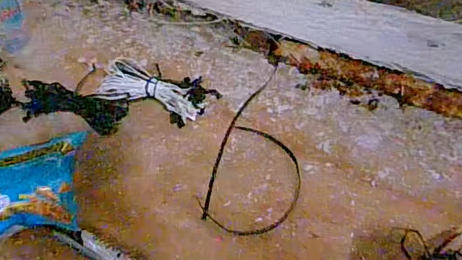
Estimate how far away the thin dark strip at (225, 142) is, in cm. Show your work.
Edge pixels: (278, 64), (210, 219)
Physical size ≈ 21.2 cm
Size in pixels = √((278 - 210)² + (219 - 64)²) = 169 px
Focal length ≈ 440 px
Distance from the camera = focal length × physical size / size in pixels = 440 × 21.2 / 169 = 55.2 cm
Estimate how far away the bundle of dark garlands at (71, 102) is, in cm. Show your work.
Edge pixels: (24, 94), (127, 112)
Physical size ≈ 13.7 cm
Size in pixels = √((127 - 24)² + (112 - 94)²) = 105 px
Distance from the camera = focal length × physical size / size in pixels = 440 × 13.7 / 105 = 57.4 cm
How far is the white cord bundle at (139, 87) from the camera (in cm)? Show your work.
Edge pixels: (103, 79), (200, 109)
Physical size ≈ 13.2 cm
Size in pixels = √((200 - 103)² + (109 - 79)²) = 102 px
Distance from the camera = focal length × physical size / size in pixels = 440 × 13.2 / 102 = 56.9 cm
